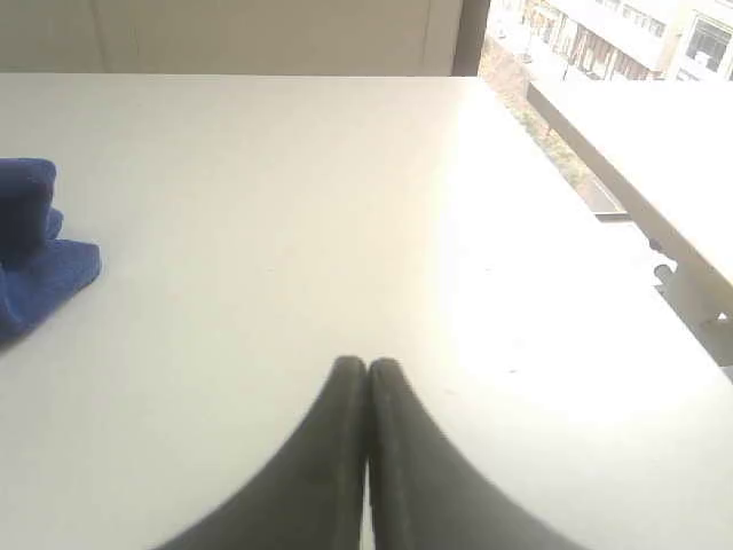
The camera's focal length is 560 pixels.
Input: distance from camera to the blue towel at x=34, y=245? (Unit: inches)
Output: 13.5 in
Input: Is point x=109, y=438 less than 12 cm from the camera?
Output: no
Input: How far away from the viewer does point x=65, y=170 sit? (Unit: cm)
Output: 48.1 cm
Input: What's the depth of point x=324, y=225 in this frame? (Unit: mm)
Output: 436 mm
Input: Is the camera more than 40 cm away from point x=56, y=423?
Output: no
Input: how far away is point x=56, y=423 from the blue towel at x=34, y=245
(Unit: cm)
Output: 11.7 cm
